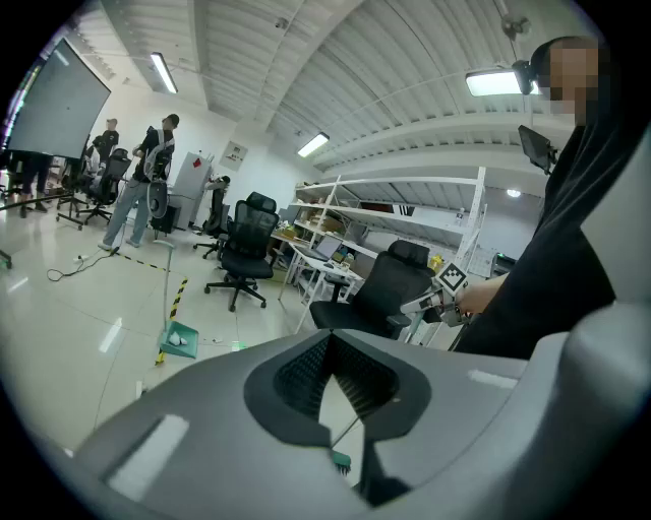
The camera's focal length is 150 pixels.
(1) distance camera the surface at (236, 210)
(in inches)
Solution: 59 inches
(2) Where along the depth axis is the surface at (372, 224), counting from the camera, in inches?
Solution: 91 inches
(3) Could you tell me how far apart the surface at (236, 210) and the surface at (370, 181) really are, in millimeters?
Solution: 1630 millimeters
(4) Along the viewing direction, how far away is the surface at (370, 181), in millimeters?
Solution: 1782 millimeters
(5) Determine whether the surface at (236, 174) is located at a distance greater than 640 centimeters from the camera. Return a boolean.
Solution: false
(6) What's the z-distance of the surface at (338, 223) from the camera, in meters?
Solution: 2.61 meters
